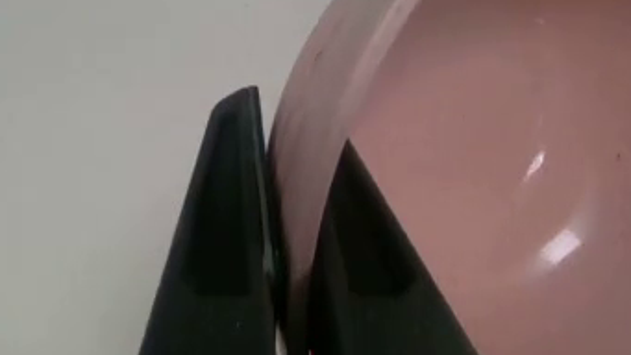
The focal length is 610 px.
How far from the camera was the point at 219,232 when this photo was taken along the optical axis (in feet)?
0.281

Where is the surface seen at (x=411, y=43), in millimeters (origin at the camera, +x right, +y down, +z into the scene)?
(20, -29, 133)

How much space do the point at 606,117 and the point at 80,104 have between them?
0.334 metres

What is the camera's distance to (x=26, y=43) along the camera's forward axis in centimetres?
41.8

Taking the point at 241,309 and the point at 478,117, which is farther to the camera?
the point at 478,117

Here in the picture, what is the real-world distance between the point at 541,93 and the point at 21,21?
1.322 ft

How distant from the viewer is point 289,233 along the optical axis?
0.086m

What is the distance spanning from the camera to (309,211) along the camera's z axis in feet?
0.273

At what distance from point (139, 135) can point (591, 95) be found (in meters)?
0.299

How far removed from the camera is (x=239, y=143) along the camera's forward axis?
9.9 centimetres

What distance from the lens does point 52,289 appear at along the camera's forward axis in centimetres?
30.7

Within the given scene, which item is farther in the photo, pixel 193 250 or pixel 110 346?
pixel 110 346

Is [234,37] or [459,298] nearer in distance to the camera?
[459,298]

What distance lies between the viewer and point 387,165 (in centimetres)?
14.3

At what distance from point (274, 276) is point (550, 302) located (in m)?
0.104

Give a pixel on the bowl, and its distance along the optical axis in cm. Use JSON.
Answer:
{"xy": [565, 135], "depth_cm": 16.2}

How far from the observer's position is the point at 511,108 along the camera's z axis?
0.156 metres

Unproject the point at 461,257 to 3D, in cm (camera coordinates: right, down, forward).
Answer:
(3.5, 1.9, 15.8)
